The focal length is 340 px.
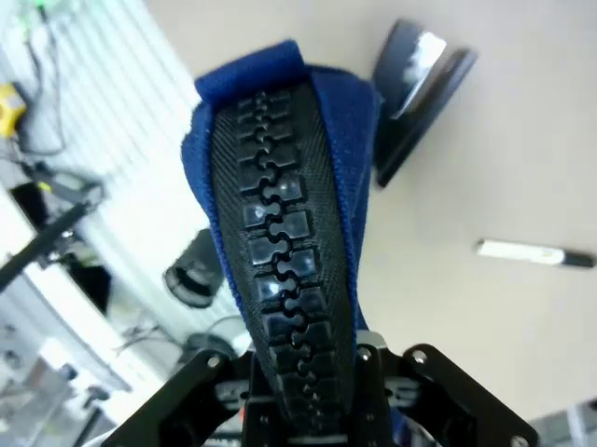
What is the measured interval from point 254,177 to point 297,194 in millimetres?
10

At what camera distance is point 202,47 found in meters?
0.237

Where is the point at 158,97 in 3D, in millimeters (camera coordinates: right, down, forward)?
(-194, -184, 419)

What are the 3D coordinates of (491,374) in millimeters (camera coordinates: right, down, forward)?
(243, 183, 355)

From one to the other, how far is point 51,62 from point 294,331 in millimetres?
613

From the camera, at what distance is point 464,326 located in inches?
12.76

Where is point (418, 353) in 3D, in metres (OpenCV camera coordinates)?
(0.040, 0.041, 0.103)

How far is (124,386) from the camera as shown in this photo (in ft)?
2.290

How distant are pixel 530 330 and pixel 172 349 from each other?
2.280 feet

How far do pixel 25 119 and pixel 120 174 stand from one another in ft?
0.864

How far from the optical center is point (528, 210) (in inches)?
9.60

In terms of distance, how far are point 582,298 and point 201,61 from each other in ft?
1.435

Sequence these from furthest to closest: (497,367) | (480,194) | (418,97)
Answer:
(497,367) > (480,194) > (418,97)

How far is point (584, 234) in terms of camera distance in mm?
236

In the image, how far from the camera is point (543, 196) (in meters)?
0.233

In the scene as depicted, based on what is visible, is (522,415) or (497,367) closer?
(497,367)

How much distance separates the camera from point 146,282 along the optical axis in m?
0.626

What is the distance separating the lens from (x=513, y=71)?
0.632 feet

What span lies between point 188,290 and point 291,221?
450 millimetres

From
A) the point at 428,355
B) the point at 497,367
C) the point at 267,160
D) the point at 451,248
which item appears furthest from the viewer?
the point at 497,367

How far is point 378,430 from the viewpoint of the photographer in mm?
74

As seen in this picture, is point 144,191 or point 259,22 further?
point 144,191
